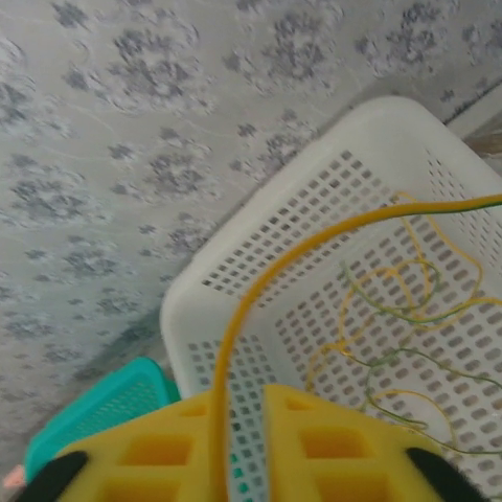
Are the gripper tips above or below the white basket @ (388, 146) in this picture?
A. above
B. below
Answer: B
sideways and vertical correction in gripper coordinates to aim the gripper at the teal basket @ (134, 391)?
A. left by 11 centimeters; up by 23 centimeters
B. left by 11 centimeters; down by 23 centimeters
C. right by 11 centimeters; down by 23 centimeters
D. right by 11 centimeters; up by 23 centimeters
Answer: B
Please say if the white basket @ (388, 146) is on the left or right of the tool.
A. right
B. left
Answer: A
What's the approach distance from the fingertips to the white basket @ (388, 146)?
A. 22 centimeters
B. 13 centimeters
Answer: A
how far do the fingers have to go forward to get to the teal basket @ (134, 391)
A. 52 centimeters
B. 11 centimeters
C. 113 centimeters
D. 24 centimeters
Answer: D
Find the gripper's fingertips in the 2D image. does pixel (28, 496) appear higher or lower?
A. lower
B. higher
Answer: A
